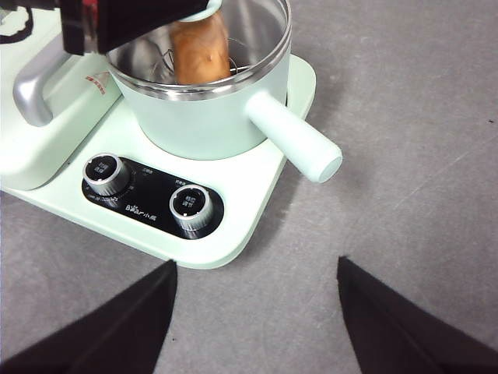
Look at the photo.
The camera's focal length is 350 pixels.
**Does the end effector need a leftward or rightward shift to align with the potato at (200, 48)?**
Left.

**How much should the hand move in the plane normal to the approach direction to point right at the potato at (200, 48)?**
Left by 44mm / up by 73mm.

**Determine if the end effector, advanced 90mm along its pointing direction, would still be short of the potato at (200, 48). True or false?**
True.

